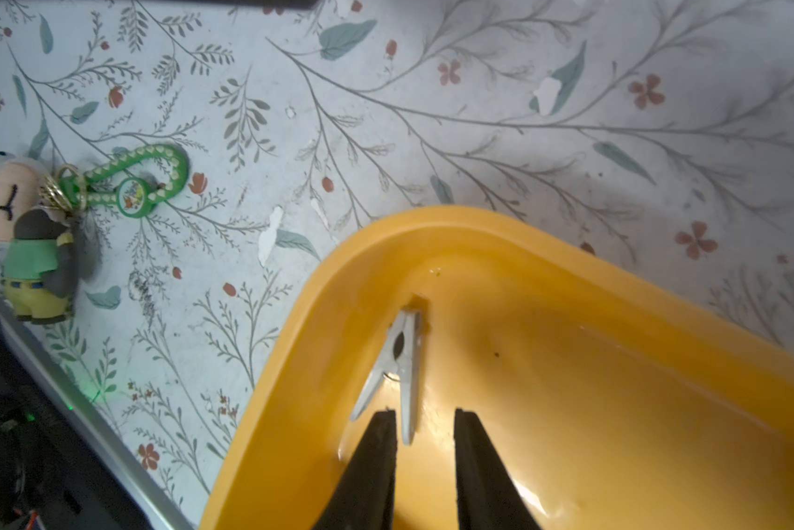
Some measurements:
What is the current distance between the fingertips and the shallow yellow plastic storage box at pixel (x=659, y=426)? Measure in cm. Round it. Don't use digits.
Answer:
ten centimetres
